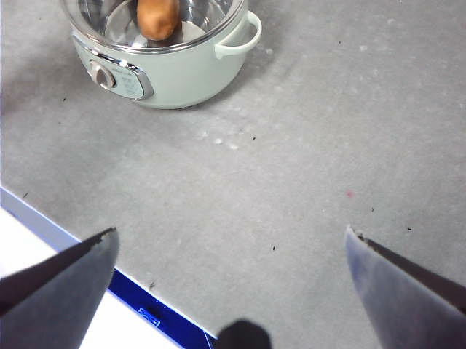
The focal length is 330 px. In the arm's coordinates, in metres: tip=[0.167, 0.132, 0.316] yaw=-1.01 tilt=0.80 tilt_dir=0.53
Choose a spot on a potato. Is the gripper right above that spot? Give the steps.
Potato: at (158, 19)
Going straight down, the gripper lands at: (227, 295)
Error right in the image ≈ -0.103 m
Error up in the image ≈ 0.340 m
Image right, in the arm's axes = (cos(yaw), sin(yaw)) = (cos(-1.01), sin(-1.01)) = (0.532, -0.847)
Image up, in the arm's axes = (-sin(yaw), cos(yaw)) = (0.847, 0.532)
Move = error right × image right + error up × image up = -0.103 × (0.532, -0.847) + 0.340 × (0.847, 0.532) = (0.233, 0.268) m
Goal = tip + move = (0.167, 0.132) + (0.233, 0.268) = (0.400, 0.400) m
Length of the move = √(0.233² + 0.268²) = 0.355 m
Lined up (within 0.02 m)? 0.355 ≥ 0.02, so no
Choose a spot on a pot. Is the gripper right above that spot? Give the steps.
Pot: at (183, 73)
Going straight down, the gripper lands at: (227, 295)
Error right in the image ≈ -0.066 m
Error up in the image ≈ 0.260 m
Image right, in the arm's axes = (cos(yaw), sin(yaw)) = (cos(-1.01), sin(-1.01)) = (0.532, -0.847)
Image up, in the arm's axes = (-sin(yaw), cos(yaw)) = (0.847, 0.532)
Move = error right × image right + error up × image up = -0.066 × (0.532, -0.847) + 0.260 × (0.847, 0.532) = (0.185, 0.194) m
Goal = tip + move = (0.167, 0.132) + (0.185, 0.194) = (0.352, 0.326) m
Length of the move = √(0.185² + 0.194²) = 0.268 m
Lined up (within 0.02 m)? 0.268 ≥ 0.02, so no
